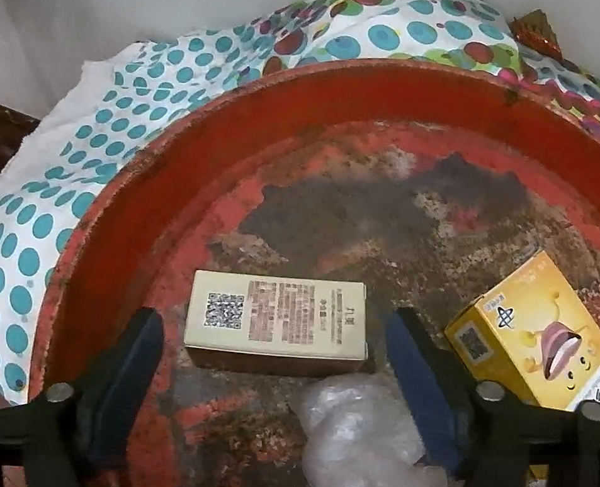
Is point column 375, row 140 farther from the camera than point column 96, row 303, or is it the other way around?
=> point column 375, row 140
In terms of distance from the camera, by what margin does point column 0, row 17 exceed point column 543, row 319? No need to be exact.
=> 43 cm
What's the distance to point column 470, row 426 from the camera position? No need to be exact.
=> 7 cm
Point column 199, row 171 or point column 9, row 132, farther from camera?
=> point column 9, row 132
